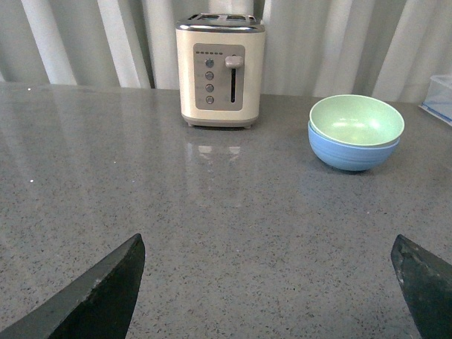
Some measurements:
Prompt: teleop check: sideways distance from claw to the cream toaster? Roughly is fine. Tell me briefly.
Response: Around 36 millimetres left.

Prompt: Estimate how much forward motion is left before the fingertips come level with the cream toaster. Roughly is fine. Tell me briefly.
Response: Estimated 444 millimetres.

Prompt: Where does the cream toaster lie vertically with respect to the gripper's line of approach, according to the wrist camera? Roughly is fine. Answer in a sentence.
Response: Move 19 millimetres up.

